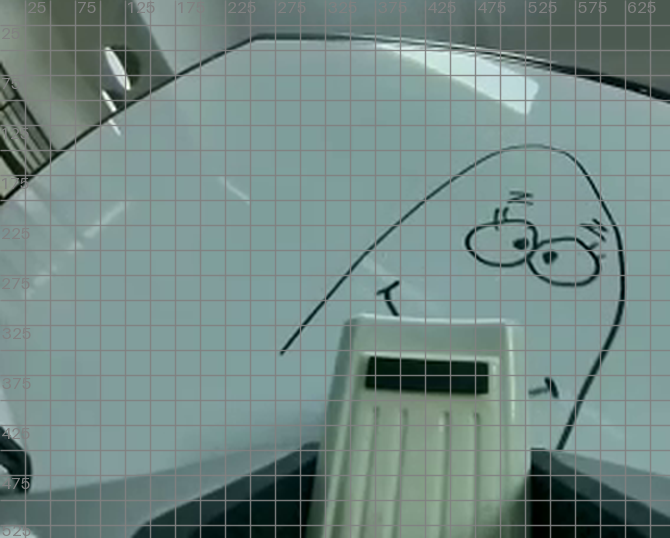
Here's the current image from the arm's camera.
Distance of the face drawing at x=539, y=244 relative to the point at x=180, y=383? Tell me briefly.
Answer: 181 mm
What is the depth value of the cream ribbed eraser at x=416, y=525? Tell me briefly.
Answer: 68 mm, roughly.
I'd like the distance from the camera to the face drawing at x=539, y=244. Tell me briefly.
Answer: Close to 150 mm.
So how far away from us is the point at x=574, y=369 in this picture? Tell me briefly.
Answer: The point at x=574, y=369 sits about 110 mm away.
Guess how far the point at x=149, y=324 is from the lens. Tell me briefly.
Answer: About 191 mm.
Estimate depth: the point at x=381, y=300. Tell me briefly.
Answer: Close to 157 mm.
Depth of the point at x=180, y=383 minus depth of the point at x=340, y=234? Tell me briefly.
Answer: Close to -30 mm.
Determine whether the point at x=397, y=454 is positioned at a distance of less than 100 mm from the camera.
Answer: Yes
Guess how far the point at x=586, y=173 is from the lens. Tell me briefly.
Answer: Estimated at 170 mm.
